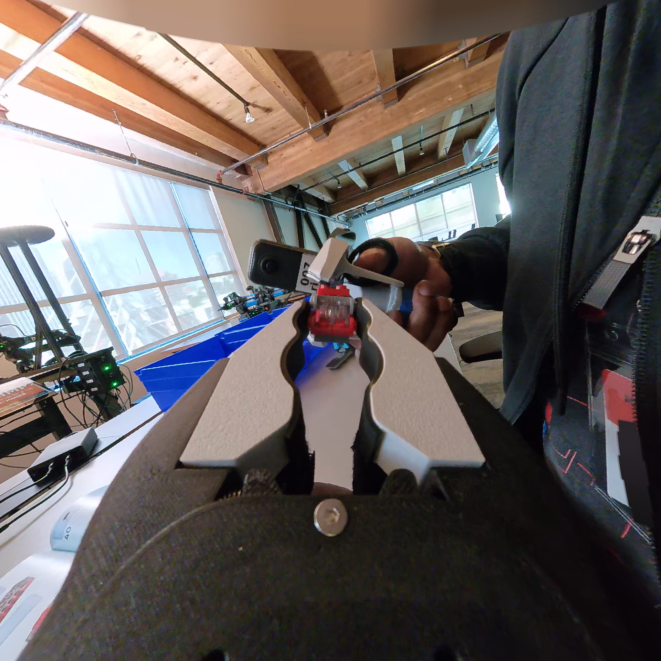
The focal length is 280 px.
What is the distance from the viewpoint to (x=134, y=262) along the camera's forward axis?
3.13 metres

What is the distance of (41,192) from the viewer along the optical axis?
242.2 cm

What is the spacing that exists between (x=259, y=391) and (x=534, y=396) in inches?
8.32

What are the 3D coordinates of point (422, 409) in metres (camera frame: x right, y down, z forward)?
(0.025, 0.021, 0.076)

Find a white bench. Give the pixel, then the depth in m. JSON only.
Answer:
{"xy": [332, 400], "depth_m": 0.406}

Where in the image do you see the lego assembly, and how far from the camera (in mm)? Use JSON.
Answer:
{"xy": [332, 314], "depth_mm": 128}

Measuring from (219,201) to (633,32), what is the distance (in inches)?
209.02

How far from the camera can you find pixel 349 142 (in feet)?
15.29

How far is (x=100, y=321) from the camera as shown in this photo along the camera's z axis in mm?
2683

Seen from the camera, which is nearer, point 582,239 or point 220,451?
point 220,451

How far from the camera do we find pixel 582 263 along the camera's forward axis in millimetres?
137

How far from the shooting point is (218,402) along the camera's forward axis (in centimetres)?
7.8

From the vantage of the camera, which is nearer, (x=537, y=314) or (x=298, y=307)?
(x=298, y=307)

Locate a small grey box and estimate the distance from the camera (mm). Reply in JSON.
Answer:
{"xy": [64, 454], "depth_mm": 451}

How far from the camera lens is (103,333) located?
2.68 meters

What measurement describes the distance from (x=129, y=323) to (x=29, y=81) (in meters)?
2.11

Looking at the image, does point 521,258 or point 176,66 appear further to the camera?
point 176,66

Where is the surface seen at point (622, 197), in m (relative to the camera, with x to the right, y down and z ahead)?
(0.122, -0.056, 0.116)

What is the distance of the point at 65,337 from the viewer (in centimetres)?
166.6

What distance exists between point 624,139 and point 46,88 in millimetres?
3976
